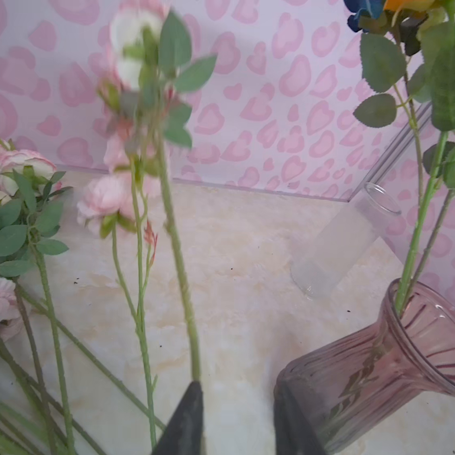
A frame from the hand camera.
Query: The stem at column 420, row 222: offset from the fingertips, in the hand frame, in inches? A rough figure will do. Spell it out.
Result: six inches right / zero inches up / six inches forward
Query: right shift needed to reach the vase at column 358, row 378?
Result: yes
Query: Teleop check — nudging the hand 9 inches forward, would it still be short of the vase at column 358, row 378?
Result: no
